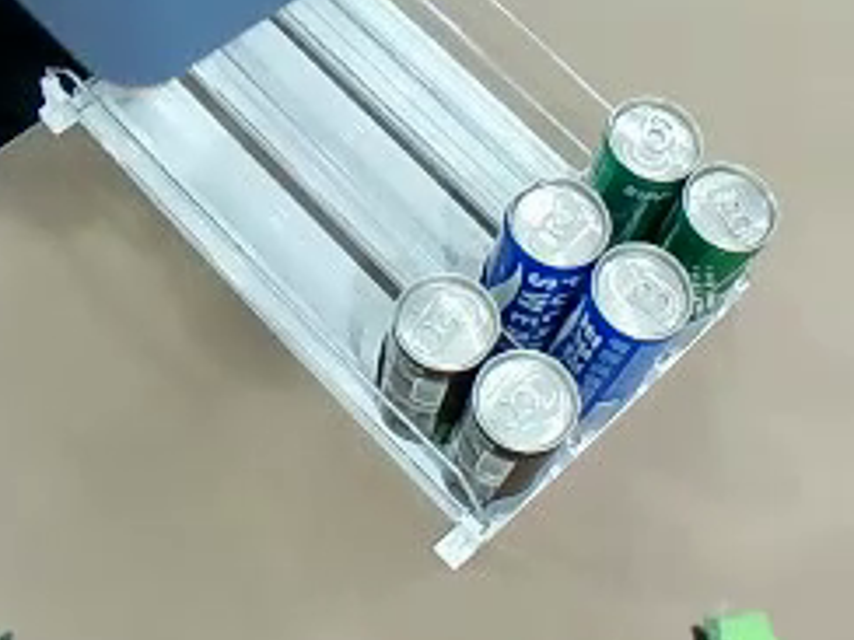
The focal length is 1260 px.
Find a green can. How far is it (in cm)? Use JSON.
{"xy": [652, 141], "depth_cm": 63.7}
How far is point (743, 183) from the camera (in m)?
0.631
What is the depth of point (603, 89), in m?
0.821
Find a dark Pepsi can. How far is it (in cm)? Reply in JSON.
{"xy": [638, 306], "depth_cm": 59.4}
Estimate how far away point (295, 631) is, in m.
0.651
